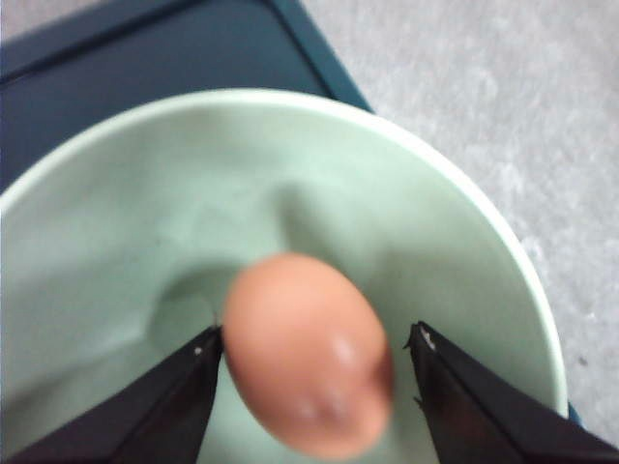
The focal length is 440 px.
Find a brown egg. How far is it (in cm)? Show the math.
Pixel: (308, 353)
Endpoints: (239, 390), (380, 325)
Apparent span = sqrt((380 - 239)**2 + (390 - 325)**2) = 155 px
True span ~ 4.0 cm
Depth = focal length * true span / apparent span = 440 * 4.0 / 155 = 11.4 cm
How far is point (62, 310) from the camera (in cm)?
11.8
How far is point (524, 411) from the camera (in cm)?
8.1
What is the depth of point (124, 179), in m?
0.113
